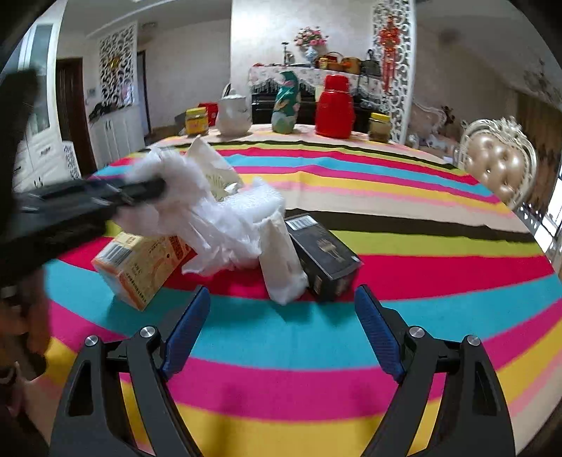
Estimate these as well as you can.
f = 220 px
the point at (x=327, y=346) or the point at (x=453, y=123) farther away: point at (x=453, y=123)
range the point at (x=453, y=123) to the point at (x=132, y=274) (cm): 414.3
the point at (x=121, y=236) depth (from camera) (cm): 17.4
